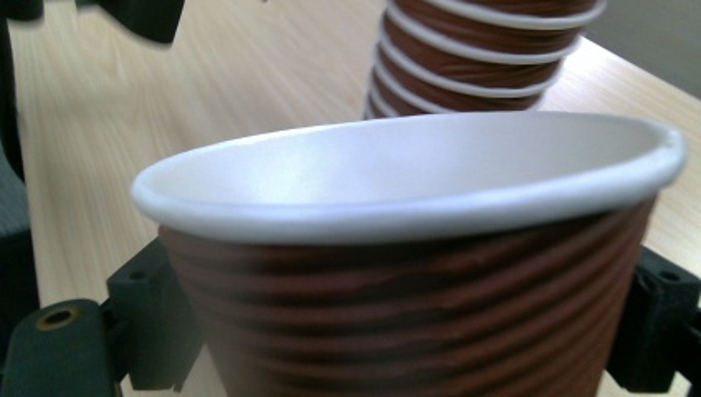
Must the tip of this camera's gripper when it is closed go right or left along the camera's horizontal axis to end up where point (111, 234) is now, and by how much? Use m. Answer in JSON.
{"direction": "left", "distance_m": 0.153}

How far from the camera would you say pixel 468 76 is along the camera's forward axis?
143 millimetres

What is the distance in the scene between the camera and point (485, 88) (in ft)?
0.477

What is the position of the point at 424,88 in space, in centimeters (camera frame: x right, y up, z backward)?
(3.2, 4.7, -15.3)

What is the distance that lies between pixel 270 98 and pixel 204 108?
0.055 metres

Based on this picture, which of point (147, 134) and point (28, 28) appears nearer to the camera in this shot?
point (147, 134)

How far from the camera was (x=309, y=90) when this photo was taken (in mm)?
327

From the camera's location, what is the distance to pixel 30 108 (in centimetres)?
27.5

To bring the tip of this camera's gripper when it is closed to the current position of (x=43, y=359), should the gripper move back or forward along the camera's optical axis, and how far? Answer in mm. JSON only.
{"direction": "back", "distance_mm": 60}

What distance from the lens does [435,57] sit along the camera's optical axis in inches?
5.58

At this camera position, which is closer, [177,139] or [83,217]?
[83,217]

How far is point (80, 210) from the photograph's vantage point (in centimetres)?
22.3

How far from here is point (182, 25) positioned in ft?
1.235

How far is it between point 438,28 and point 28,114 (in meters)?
0.309

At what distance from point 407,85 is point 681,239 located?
0.257 m

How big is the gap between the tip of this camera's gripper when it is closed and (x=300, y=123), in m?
0.204

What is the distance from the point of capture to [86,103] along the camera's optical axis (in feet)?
0.936

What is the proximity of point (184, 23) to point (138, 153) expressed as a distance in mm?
195

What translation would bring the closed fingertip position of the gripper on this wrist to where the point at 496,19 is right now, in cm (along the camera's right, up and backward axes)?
(4.3, 6.9, -1.3)

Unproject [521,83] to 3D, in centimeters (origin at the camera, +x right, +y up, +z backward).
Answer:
(7.0, 4.7, -14.6)

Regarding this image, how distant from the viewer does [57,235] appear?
21.1cm

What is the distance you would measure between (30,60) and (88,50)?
0.145 feet

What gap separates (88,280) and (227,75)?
0.208 m

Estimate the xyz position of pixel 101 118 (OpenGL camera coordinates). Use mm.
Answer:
(-192, 62, -276)

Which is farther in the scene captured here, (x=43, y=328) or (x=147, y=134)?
(x=147, y=134)

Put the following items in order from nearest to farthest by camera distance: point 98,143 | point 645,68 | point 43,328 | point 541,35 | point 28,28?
point 43,328 → point 541,35 → point 98,143 → point 28,28 → point 645,68

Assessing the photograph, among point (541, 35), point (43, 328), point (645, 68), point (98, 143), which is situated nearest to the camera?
point (43, 328)
